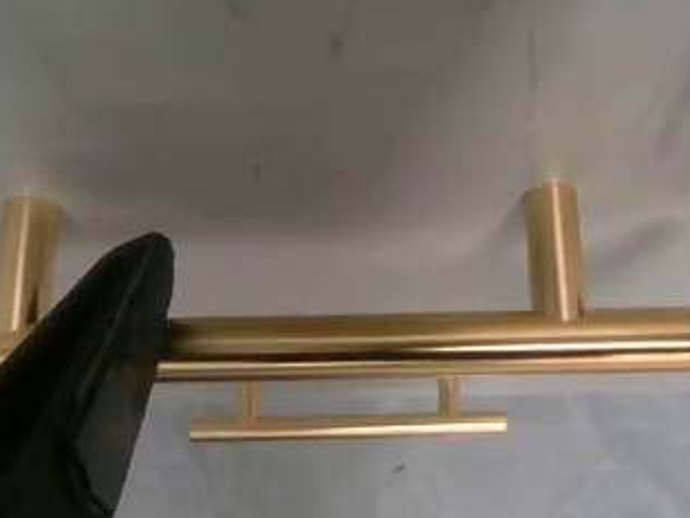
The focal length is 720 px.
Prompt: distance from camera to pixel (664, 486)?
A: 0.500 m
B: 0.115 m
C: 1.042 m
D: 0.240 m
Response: A: 0.500 m

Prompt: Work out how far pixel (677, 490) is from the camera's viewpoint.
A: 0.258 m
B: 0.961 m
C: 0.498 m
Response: C: 0.498 m

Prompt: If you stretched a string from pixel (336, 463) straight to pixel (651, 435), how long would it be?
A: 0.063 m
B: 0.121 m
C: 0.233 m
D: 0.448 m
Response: C: 0.233 m

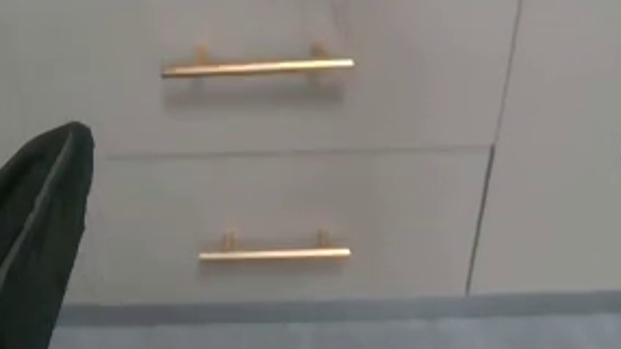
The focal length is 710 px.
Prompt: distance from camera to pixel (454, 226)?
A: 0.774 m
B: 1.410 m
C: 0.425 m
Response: A: 0.774 m

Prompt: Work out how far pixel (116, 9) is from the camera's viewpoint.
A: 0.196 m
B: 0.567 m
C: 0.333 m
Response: B: 0.567 m

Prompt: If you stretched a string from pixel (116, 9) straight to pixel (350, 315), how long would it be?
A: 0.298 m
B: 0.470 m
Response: B: 0.470 m

